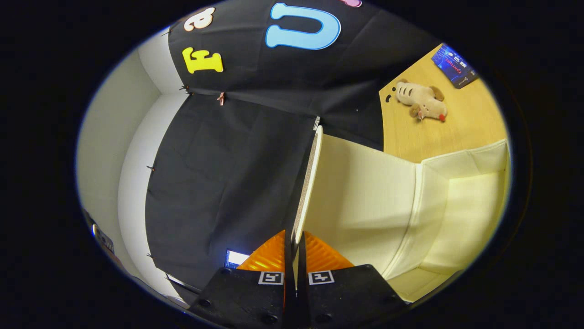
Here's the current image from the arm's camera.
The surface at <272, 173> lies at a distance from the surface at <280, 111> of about 19.2 inches.
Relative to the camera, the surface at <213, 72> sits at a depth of 27.4 inches.
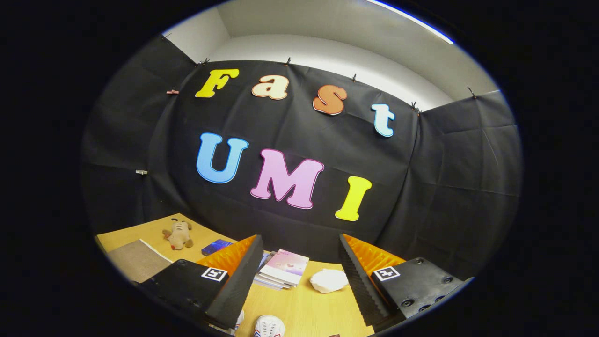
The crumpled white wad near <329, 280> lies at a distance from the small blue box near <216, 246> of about 20.9 inches.
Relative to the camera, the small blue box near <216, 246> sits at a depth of 22.4 inches.
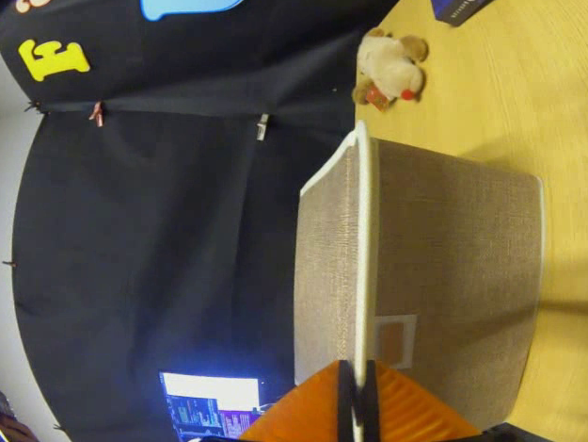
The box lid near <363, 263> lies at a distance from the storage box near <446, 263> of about 2.5 inches.
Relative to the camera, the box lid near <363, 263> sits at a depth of 5.3 inches.
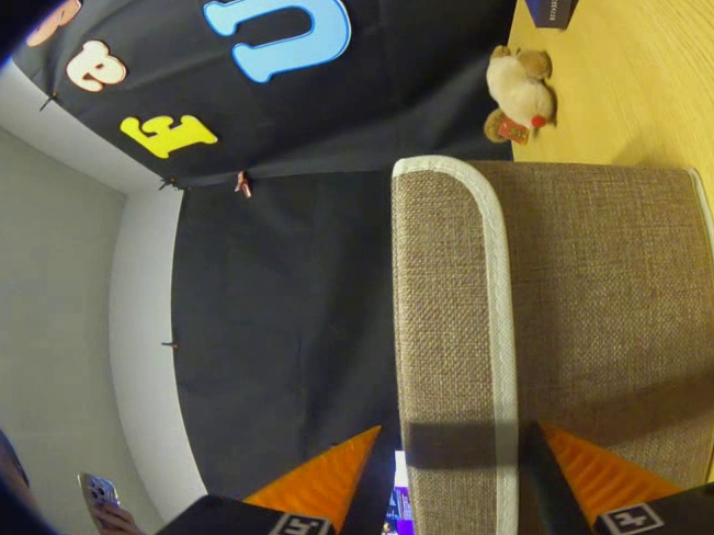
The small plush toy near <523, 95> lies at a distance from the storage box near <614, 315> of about 15.4 inches.
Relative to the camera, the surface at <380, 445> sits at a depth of 4.7 inches.
